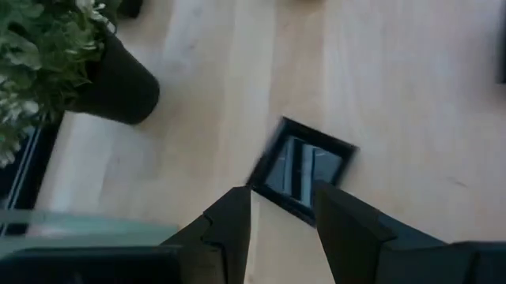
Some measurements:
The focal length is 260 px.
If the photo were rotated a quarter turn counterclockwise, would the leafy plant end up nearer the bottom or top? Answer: bottom
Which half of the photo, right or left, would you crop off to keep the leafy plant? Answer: right
